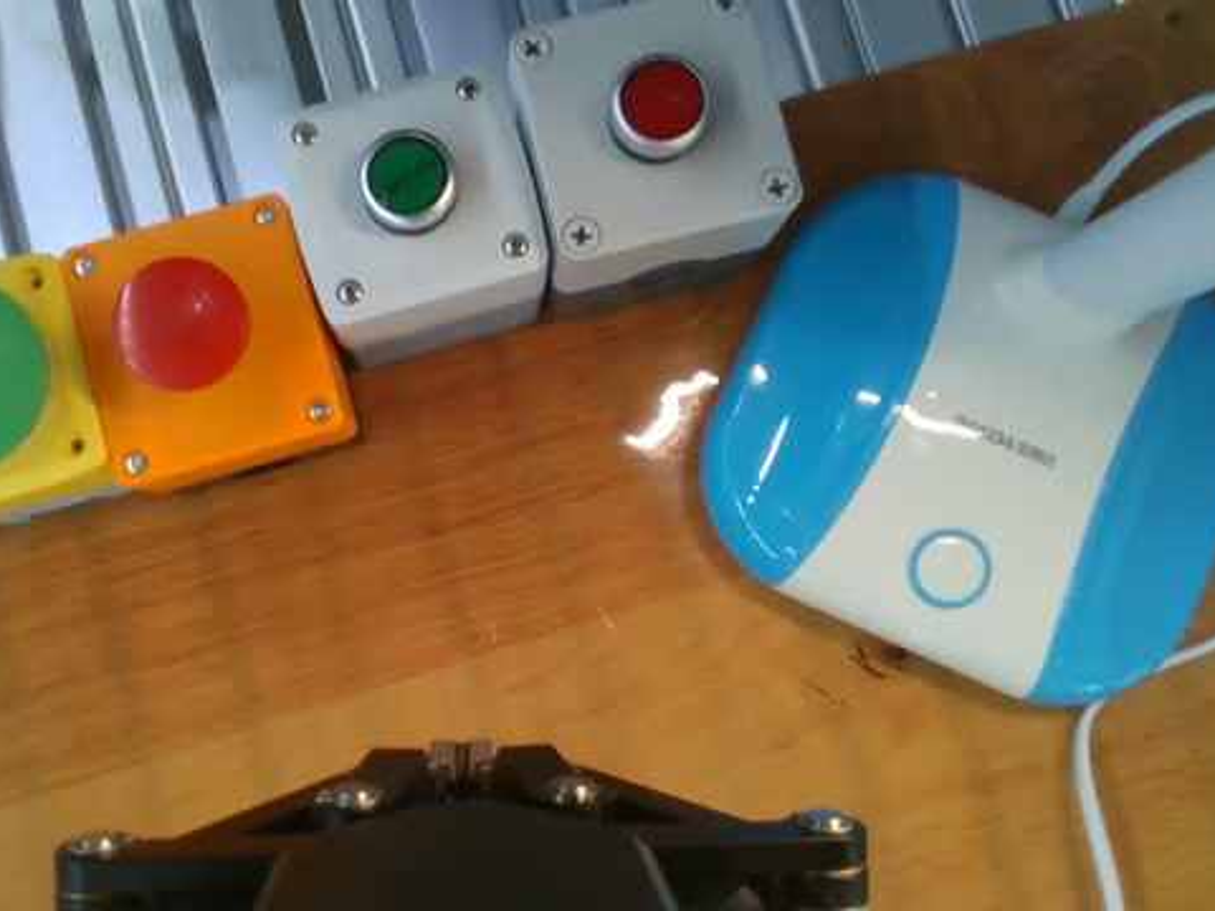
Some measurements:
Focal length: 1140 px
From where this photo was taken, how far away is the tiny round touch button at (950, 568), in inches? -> about 14.8 inches
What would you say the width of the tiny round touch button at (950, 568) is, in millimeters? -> about 25 millimeters
